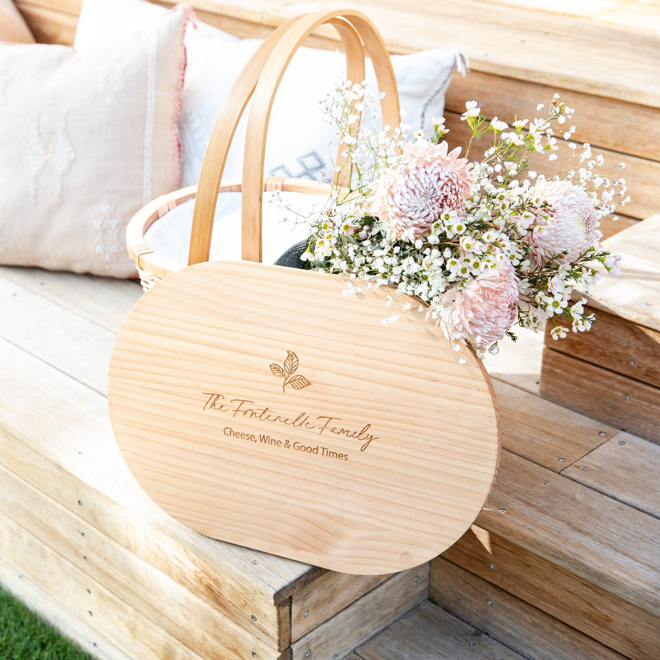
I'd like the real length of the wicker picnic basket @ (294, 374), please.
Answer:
51.5 cm.
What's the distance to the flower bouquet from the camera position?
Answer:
107.5 cm.
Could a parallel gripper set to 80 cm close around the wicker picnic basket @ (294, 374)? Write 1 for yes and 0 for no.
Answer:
1
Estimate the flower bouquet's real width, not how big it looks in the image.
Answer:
28.7 cm.
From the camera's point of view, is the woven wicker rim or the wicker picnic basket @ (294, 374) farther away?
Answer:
The woven wicker rim.
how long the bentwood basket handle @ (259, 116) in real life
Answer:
31.1 cm.
